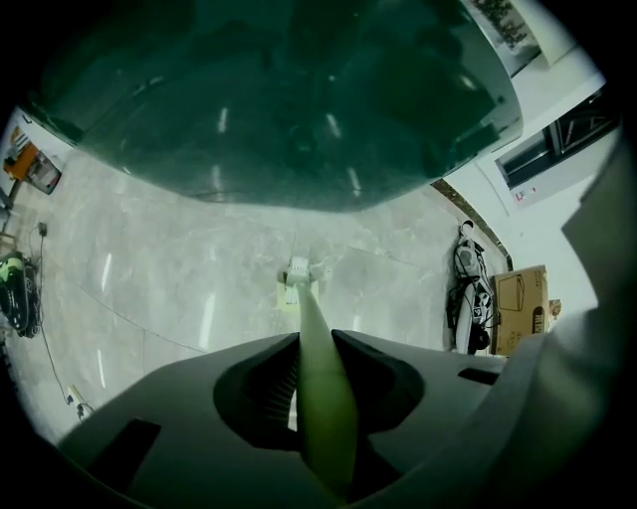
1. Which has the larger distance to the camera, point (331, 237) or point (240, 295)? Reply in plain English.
Out of point (331, 237) and point (240, 295), the one further from the camera is point (331, 237).
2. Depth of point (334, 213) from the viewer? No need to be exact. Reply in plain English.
The camera's distance to point (334, 213) comes out to 21 inches.
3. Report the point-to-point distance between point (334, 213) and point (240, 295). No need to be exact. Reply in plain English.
The distance from point (334, 213) to point (240, 295) is 16 inches.
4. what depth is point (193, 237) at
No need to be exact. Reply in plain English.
The depth at point (193, 237) is 15 inches.
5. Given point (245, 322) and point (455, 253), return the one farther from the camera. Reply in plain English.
Ranking point (245, 322) and point (455, 253) by depth, the farther comes out as point (455, 253).
